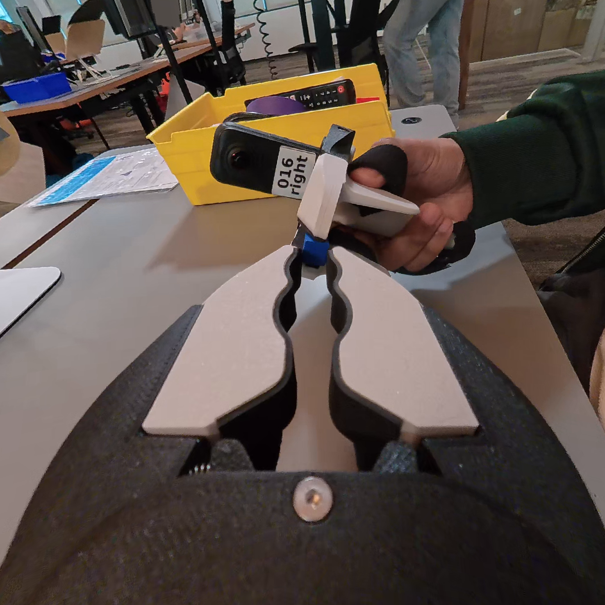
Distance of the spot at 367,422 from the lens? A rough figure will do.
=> 7 cm.
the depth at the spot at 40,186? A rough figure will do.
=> 228 cm.
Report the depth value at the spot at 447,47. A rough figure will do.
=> 163 cm.
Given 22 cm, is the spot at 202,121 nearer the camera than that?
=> No.
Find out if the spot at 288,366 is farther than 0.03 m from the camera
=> Yes.
